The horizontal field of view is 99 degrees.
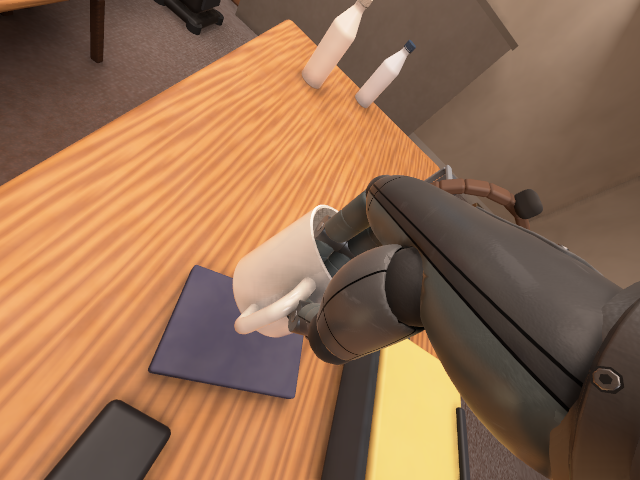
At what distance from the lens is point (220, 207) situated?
0.44 metres

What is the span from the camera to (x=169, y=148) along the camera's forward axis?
432mm

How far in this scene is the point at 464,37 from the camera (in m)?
1.95

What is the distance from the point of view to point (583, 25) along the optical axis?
86.18 inches

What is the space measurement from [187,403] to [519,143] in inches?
145.28

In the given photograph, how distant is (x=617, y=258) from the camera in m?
2.60

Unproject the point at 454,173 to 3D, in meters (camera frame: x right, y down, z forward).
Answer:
(1.656, -0.819, 3.367)

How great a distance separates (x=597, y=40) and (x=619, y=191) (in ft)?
5.29

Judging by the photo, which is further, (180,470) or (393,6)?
(393,6)

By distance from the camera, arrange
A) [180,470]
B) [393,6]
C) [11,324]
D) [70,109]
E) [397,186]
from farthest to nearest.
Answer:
[393,6] > [70,109] > [180,470] > [11,324] > [397,186]

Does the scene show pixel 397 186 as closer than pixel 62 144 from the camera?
Yes

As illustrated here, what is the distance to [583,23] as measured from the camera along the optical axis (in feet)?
7.16

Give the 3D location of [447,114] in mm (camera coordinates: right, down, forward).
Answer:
(1357, -1336, 2912)

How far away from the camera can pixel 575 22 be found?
2188 millimetres

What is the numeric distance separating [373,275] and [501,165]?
379.6cm

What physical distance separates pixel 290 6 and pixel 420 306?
2701 millimetres

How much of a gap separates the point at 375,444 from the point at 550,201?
13.467 ft

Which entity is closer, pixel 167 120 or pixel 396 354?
pixel 396 354

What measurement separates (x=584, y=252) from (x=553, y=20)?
219.4cm

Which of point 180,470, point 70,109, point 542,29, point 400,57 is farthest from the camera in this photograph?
point 542,29

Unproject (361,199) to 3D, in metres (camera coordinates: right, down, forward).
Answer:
(0.023, -0.022, 0.151)

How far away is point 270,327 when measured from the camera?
0.739ft

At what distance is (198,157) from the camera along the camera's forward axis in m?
0.46
